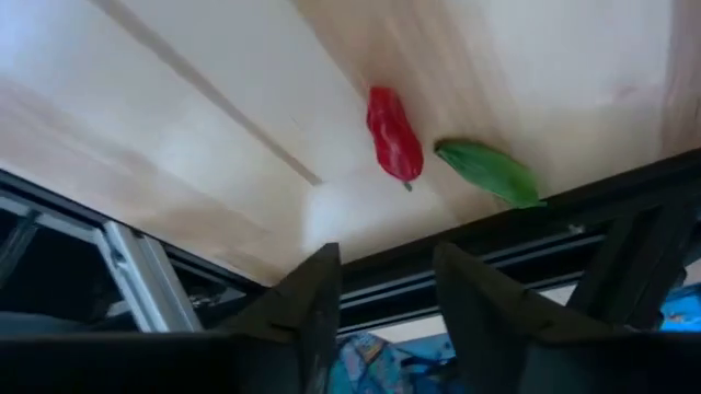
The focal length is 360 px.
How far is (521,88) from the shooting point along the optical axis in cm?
11.6

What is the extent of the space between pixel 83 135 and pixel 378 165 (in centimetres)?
10.8

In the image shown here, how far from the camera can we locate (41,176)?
14.2 cm

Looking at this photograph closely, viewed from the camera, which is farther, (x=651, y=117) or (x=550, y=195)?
(x=550, y=195)

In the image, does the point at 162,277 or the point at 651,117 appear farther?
the point at 162,277

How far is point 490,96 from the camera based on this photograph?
0.119 m

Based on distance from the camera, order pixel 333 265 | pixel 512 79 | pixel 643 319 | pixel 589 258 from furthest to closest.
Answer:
1. pixel 589 258
2. pixel 643 319
3. pixel 512 79
4. pixel 333 265

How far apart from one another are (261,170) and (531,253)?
134 mm

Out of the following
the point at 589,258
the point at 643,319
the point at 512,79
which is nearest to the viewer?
the point at 512,79

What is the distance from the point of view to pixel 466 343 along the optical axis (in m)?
0.082

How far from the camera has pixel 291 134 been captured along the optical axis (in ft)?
0.424

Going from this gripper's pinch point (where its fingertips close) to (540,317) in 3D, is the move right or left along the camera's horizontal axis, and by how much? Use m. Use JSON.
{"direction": "right", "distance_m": 0.022}

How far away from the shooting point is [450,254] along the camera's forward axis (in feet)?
0.313

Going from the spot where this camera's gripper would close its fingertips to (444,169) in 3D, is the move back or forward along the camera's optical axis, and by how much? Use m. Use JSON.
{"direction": "forward", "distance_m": 0.039}

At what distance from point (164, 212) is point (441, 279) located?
0.132m

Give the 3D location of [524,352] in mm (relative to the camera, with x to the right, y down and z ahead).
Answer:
(28, 26, 59)

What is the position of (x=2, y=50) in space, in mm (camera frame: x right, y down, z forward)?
(-99, -42, 100)

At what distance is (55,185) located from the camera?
0.147 m

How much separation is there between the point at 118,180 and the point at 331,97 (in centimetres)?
9.7

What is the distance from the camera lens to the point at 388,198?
6.41 inches

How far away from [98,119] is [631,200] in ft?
0.697

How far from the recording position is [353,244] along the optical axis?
0.641ft

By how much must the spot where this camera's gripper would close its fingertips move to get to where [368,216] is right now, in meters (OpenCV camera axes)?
(-0.004, -0.010, 0.065)

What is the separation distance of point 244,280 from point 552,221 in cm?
17.9

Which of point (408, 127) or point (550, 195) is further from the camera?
point (550, 195)

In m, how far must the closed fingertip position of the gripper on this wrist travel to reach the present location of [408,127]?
0.046

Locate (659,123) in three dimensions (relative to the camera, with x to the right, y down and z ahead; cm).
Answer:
(11.4, -2.8, 13.1)
